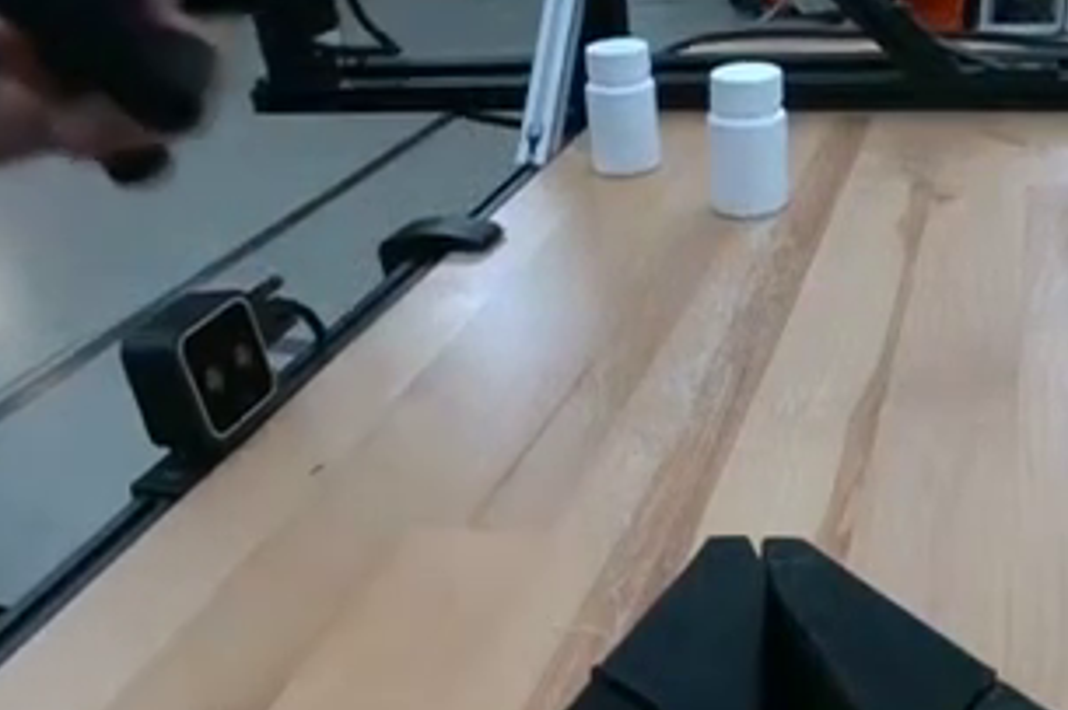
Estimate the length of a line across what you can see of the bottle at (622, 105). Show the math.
Real size ≈ 7.4 cm
Opposite edges: (617, 39), (627, 171)
Size in the image = √((627 - 617)² + (171 - 39)²) = 132 px
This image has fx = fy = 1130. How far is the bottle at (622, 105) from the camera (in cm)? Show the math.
Distance = focal length × real size / size in the image = 1130 × 7.4 / 132 = 63.3 cm
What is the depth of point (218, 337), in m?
0.419
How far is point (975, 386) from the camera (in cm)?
42.0
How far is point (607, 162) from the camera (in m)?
0.663
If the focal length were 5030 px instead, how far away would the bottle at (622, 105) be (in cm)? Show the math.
Distance = focal length × real size / size in the image = 5030 × 7.4 / 132 = 282.0 cm
